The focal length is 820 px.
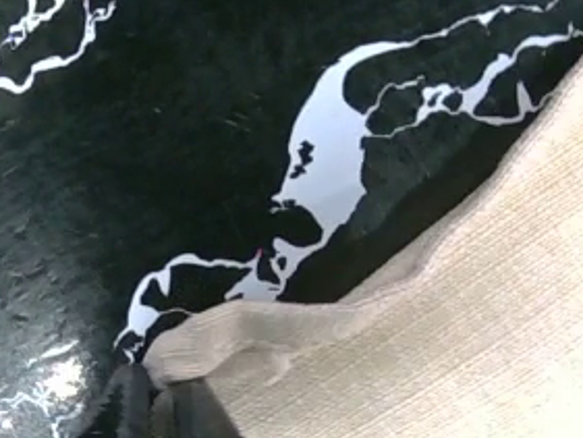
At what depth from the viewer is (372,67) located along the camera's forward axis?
145 millimetres

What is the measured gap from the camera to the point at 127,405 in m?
0.119

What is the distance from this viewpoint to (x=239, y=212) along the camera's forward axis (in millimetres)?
146

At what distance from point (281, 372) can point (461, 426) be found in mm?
35

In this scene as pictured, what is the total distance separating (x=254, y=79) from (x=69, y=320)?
54 mm

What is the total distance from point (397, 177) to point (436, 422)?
0.045 m

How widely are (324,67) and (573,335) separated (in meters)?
0.064

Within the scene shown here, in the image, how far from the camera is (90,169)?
0.466ft

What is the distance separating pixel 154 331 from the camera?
0.147 metres

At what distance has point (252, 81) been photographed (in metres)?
0.143

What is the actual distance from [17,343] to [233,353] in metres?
0.040

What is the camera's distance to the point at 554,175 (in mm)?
146

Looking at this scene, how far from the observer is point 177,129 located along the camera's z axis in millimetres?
143

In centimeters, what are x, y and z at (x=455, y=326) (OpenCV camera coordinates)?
(2.9, 1.9, 14.8)

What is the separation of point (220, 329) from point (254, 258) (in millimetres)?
14

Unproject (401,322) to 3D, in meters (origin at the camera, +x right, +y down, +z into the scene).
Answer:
(0.019, 0.019, 0.147)

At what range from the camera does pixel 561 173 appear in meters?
0.146

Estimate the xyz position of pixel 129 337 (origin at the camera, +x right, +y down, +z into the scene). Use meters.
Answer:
(-0.030, 0.022, 0.147)
